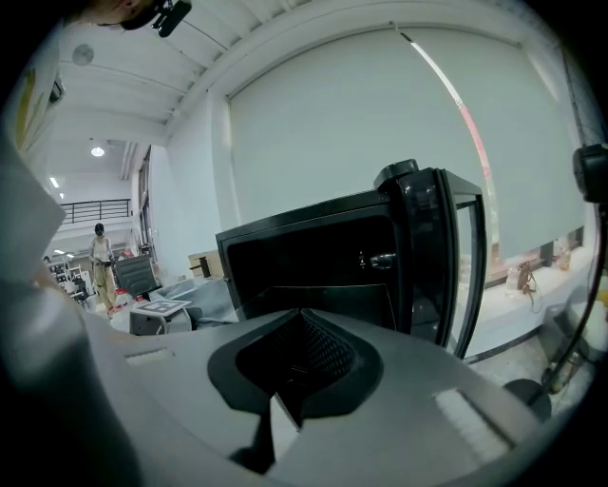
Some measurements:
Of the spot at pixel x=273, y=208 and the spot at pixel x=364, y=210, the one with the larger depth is the spot at pixel x=273, y=208.
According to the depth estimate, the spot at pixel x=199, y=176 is 0.98m from the camera.
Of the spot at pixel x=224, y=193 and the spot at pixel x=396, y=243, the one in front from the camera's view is the spot at pixel x=396, y=243.
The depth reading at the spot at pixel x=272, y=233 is 0.22m.
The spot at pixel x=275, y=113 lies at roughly 0.79m from the camera.
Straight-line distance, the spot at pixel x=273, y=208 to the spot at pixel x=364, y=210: 0.83m.
